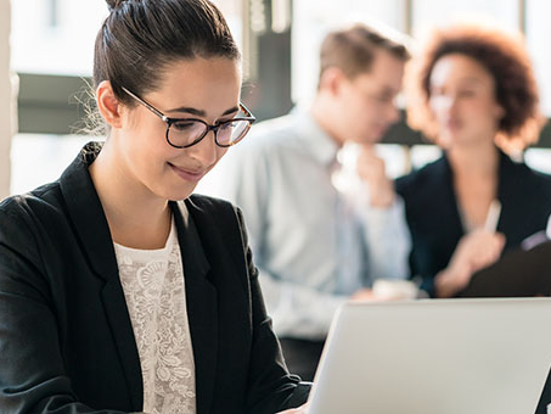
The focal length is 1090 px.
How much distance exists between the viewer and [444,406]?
1336 millimetres

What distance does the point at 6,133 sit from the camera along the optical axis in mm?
2429

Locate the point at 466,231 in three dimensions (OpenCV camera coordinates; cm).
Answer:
(58, 8, 330)

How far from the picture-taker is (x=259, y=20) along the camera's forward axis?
329 cm

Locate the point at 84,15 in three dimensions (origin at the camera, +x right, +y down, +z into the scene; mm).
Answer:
(-541, -543, 3108)

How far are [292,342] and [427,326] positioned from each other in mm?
1640

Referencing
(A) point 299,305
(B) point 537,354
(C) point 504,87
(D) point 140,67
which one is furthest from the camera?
(C) point 504,87

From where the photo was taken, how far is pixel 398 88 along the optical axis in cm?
304

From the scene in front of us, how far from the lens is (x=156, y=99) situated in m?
1.65

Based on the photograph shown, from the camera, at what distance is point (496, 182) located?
132 inches

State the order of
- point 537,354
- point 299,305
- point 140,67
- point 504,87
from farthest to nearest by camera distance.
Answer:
point 504,87, point 299,305, point 140,67, point 537,354

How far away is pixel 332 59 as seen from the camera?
2.98 metres

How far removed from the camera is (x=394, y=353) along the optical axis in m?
1.26

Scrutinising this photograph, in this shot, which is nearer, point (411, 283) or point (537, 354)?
point (537, 354)

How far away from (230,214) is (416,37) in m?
1.73

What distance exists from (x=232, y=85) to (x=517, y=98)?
189 cm

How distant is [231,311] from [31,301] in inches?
16.0

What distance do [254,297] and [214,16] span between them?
48 centimetres

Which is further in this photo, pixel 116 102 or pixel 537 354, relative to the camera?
pixel 116 102

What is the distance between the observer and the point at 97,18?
123 inches

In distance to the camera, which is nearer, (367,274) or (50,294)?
(50,294)

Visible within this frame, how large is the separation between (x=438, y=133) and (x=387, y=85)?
440 mm

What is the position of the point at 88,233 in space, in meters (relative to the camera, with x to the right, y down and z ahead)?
(-0.28, 0.04, 1.64)
